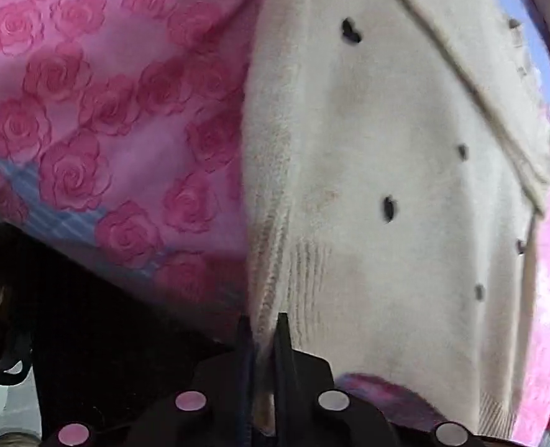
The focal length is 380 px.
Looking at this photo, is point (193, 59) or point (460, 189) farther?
point (460, 189)

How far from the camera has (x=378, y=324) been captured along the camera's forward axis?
176 millimetres

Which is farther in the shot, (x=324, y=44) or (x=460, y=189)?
(x=460, y=189)

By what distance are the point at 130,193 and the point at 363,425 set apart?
13.4cm

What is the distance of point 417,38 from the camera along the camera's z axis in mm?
229

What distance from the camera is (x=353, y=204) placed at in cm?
17.7

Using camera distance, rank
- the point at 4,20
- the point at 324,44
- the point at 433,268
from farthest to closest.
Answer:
the point at 433,268, the point at 324,44, the point at 4,20

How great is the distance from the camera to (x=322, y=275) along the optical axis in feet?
0.524

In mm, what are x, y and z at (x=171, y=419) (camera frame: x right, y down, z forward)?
(-21, 40, 68)

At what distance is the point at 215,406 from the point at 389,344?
12.6 centimetres

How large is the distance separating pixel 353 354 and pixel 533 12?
81.2 centimetres

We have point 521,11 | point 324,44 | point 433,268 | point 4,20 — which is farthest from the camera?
point 521,11

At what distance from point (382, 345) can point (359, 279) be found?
37 mm

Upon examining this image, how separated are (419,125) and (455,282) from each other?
100 mm

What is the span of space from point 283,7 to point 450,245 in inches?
6.67

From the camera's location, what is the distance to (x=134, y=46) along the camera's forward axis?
0.514ft

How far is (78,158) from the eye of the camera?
5.88 inches

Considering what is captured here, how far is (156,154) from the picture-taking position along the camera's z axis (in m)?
0.165

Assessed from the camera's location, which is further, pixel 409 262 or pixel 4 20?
pixel 409 262

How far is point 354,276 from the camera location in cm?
17.1

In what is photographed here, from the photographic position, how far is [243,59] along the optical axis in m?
0.186

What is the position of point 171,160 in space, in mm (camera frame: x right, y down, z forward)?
(-47, -29, 168)

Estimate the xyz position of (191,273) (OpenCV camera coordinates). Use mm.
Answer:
(-37, 22, 165)
